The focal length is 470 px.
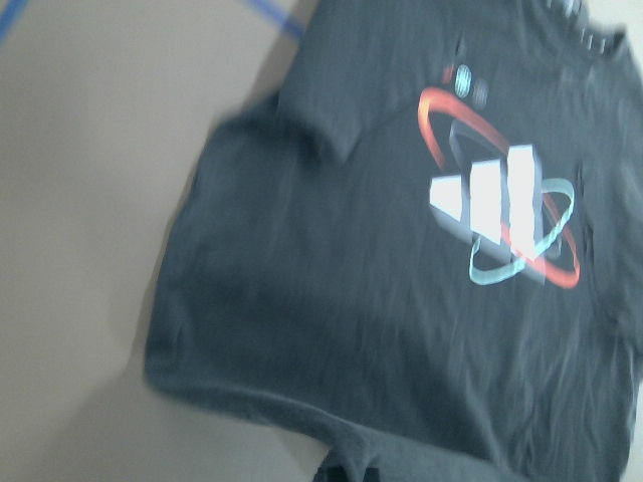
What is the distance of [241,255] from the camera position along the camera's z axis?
0.963ft

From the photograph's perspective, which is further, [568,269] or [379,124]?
[568,269]

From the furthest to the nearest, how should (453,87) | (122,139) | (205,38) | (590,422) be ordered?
(590,422), (453,87), (205,38), (122,139)

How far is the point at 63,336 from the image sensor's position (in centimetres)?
25.6

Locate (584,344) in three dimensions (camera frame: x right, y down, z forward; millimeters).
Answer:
(264, 102, 470)

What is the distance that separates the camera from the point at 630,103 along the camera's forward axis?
1.779ft

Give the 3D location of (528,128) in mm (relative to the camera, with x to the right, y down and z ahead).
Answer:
(198, -111, 447)

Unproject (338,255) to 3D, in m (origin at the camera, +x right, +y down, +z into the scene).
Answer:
(0.011, 0.008, 0.325)

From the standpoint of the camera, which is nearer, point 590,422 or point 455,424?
point 455,424

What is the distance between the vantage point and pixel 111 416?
0.26 metres

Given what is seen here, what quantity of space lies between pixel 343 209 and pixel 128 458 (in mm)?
205

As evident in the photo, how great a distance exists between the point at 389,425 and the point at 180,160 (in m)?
0.23

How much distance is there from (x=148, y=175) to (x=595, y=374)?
1.514ft

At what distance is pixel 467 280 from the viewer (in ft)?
1.29

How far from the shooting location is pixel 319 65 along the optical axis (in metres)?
0.32

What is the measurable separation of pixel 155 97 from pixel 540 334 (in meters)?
0.38

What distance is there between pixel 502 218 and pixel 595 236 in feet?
0.48

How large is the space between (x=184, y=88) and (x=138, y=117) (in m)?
0.04

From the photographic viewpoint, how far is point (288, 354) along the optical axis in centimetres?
30.3

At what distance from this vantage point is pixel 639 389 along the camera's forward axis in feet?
1.62

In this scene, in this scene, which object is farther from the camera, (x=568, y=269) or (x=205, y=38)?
(x=568, y=269)

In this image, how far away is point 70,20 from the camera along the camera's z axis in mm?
270

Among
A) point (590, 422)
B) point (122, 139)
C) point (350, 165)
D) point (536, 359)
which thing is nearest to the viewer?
point (122, 139)
